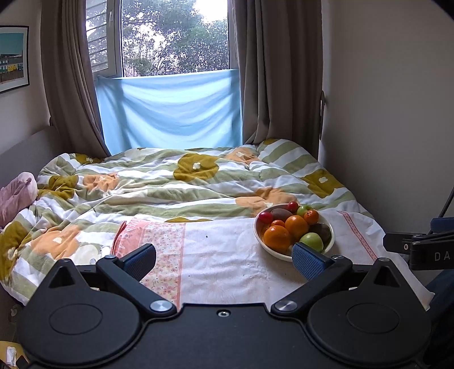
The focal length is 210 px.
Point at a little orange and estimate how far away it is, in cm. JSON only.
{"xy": [276, 237], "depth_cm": 43.0}
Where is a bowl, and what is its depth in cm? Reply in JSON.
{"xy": [286, 257], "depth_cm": 40.5}
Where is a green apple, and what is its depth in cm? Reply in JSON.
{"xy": [311, 238], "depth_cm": 41.8}
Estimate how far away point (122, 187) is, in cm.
106.3
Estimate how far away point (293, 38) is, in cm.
112.1
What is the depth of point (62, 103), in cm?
115.8
